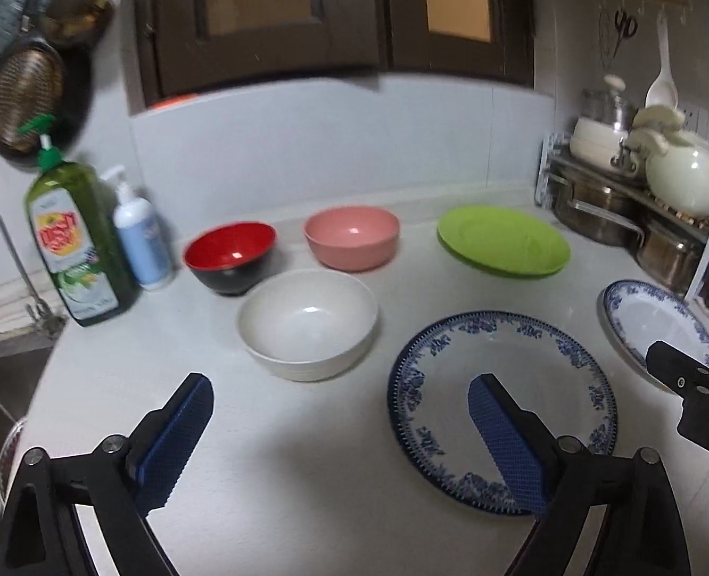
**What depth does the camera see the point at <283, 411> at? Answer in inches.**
Depth: 10 in.

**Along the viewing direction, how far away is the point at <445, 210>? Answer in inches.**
Around 22 in.

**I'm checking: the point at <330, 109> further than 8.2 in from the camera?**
yes

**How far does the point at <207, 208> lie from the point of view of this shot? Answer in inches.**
Close to 18 in.

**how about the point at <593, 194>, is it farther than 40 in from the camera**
no

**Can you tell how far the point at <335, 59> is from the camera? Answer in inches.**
Maybe 14 in.

